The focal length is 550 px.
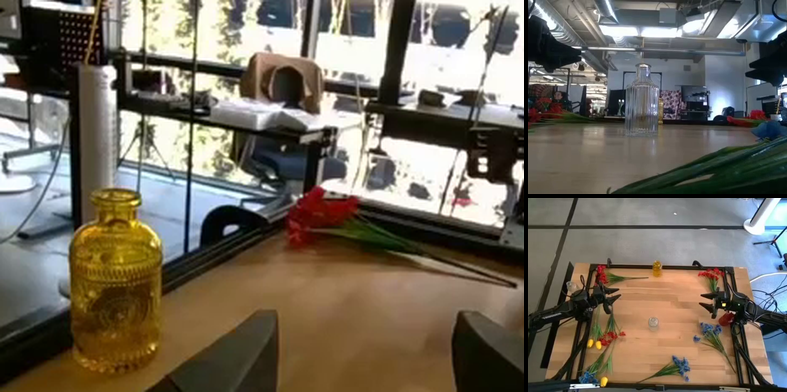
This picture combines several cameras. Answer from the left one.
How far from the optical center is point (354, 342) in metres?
0.47

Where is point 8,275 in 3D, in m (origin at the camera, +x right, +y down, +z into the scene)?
(-1.087, 0.348, 2.467)

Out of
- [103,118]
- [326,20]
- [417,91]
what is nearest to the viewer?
[417,91]

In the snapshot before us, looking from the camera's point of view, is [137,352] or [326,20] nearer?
[137,352]

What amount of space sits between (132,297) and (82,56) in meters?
2.21

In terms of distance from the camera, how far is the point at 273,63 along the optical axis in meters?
3.43

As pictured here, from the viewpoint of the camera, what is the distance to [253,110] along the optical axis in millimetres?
2256

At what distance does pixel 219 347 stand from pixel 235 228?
2.021 feet

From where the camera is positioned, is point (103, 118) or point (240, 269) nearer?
point (240, 269)

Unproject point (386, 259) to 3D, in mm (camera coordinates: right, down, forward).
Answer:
(157, 80, 669)

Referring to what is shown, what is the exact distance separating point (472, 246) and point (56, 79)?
2.19 meters

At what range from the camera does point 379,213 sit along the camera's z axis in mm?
831

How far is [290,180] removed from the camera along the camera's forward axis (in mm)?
3241

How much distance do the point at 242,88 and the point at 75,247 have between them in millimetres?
3145

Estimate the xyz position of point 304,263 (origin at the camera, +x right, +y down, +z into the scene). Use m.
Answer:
(0.051, 0.080, 0.637)

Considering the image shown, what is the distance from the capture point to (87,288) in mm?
381

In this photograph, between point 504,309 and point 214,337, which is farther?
point 504,309

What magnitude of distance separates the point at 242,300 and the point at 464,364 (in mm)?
447

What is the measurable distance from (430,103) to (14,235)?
7.720ft

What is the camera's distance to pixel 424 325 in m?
0.51

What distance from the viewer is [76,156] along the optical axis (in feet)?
7.58

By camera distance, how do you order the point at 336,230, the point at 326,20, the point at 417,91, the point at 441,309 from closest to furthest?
the point at 441,309 < the point at 336,230 < the point at 417,91 < the point at 326,20

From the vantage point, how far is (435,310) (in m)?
0.54
